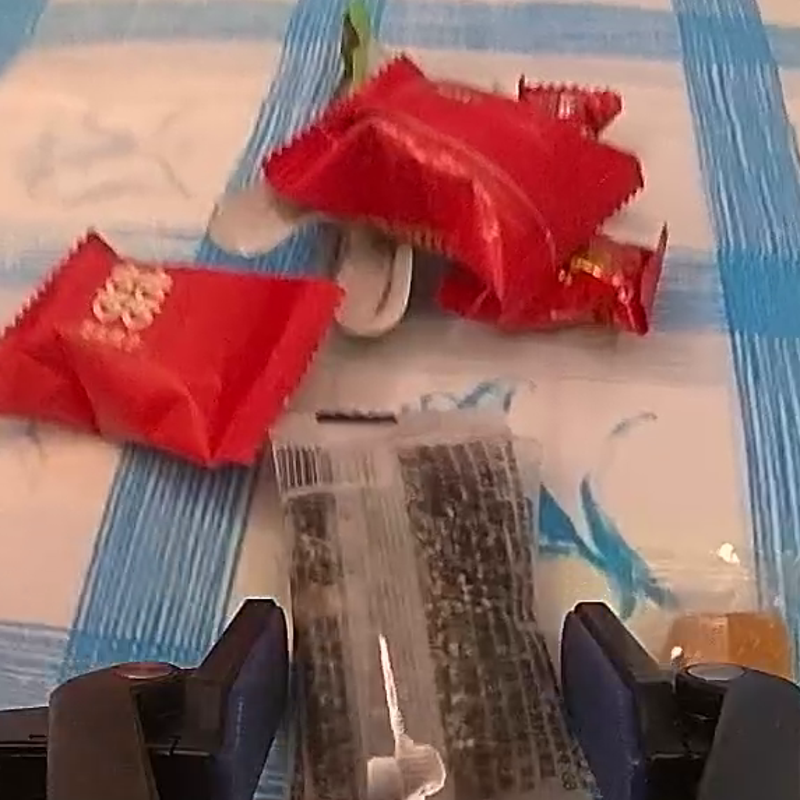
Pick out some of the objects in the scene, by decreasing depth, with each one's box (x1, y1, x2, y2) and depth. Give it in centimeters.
red candy packet: [517, 78, 623, 137]; 25.7 cm
red candy packet: [437, 229, 669, 336]; 21.1 cm
red candy packet: [264, 56, 642, 311]; 20.1 cm
orange candy: [665, 610, 794, 679]; 16.3 cm

